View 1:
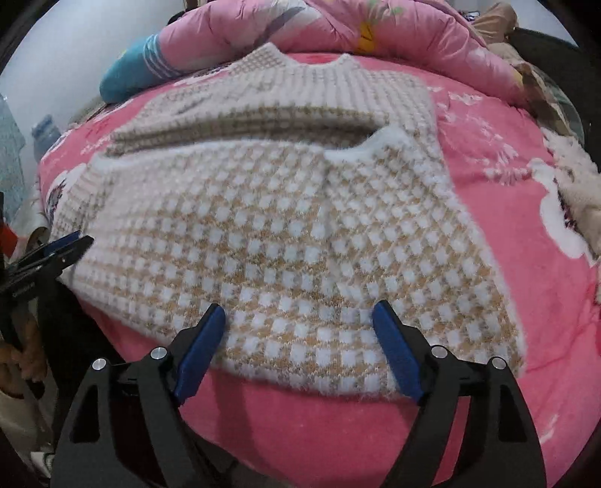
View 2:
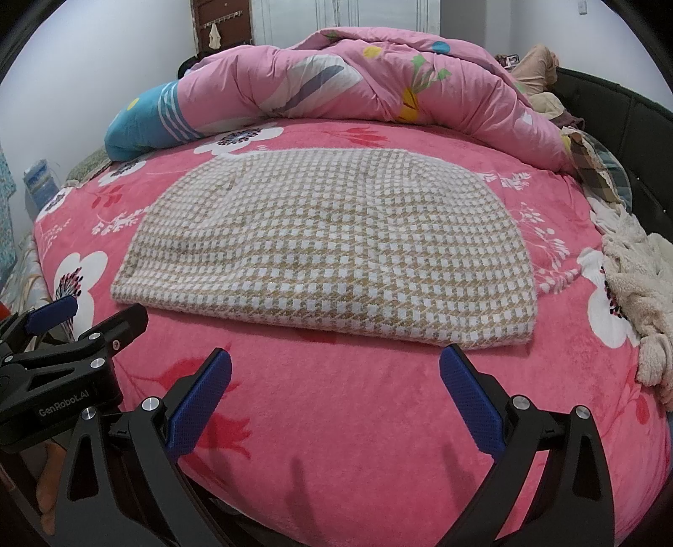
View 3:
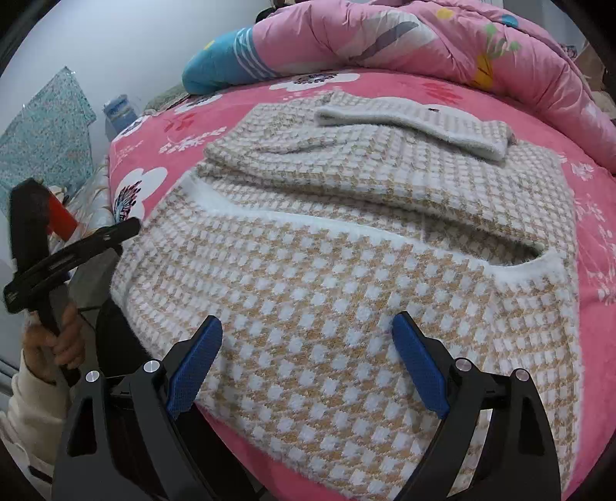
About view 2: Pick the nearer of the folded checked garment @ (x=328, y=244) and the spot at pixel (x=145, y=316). The spot at pixel (x=145, y=316) sits closer.
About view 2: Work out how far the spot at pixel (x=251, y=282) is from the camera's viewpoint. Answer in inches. It's 8.2 inches away.
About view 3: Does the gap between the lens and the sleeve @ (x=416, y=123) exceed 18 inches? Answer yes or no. no
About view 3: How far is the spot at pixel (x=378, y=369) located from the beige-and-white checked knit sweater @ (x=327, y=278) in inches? Just about 2.3 inches.
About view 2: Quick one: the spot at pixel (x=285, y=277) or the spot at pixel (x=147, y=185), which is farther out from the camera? the spot at pixel (x=147, y=185)
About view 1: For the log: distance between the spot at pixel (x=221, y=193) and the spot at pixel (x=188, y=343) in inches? approx 3.5 inches
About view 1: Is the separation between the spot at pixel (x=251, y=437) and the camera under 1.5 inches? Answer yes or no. no
